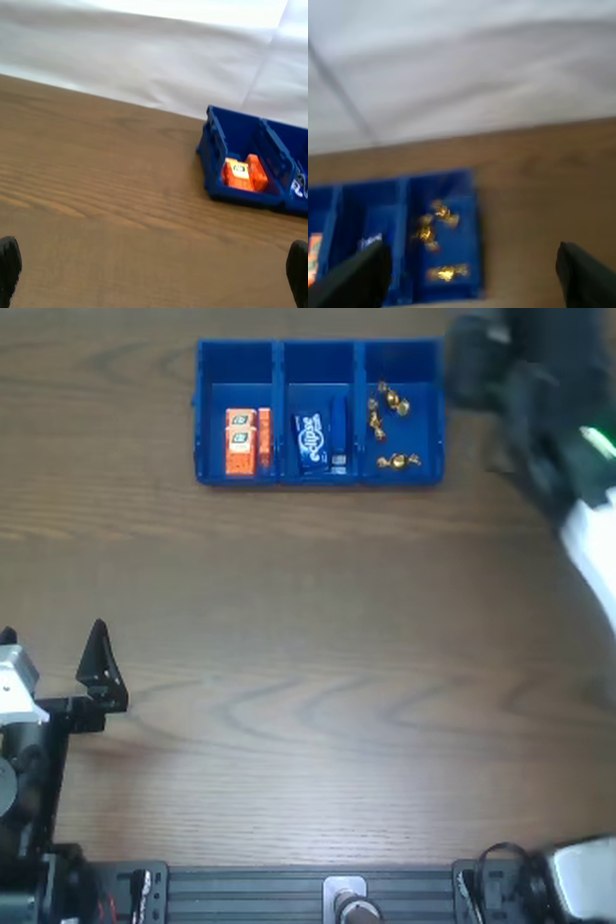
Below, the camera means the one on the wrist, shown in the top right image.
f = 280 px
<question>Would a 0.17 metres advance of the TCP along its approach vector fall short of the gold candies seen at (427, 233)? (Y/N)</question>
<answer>Y</answer>
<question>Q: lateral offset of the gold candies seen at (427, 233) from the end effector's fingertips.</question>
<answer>left by 3 inches</answer>
